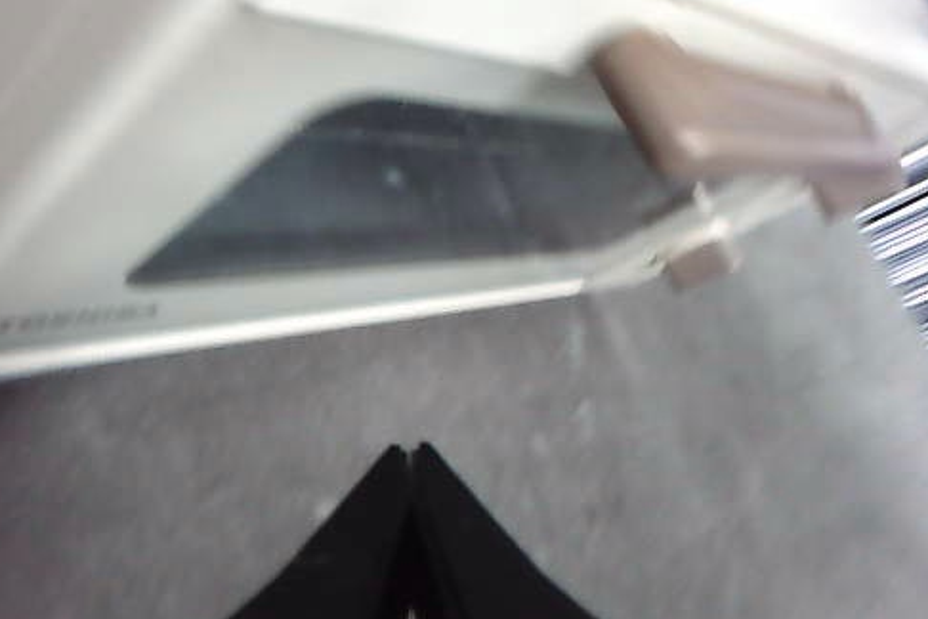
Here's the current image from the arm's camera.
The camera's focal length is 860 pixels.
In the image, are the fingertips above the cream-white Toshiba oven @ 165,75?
No.
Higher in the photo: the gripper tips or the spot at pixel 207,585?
The gripper tips.
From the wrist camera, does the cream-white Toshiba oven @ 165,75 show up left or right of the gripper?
Left.
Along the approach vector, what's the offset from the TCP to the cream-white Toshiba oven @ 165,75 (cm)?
2.0 cm.
